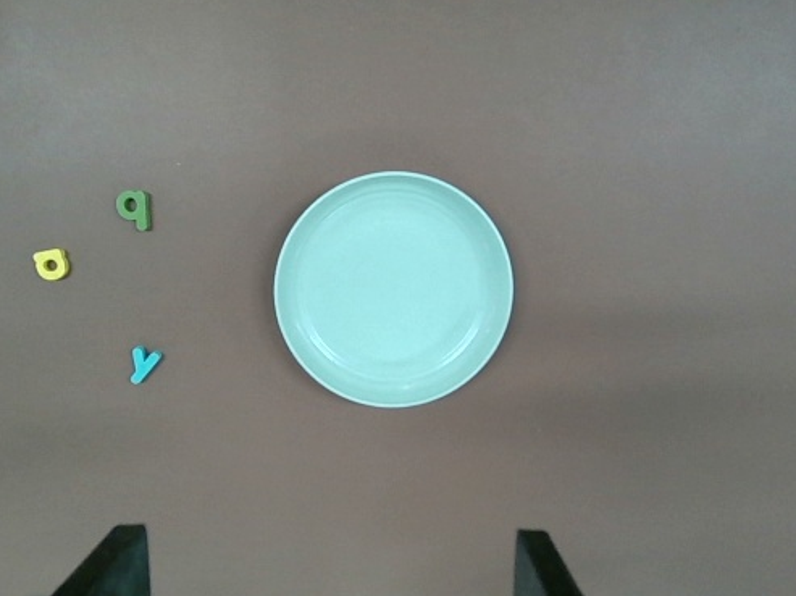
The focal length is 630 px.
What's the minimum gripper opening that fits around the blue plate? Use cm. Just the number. 19.8
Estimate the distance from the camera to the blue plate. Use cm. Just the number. 54.0
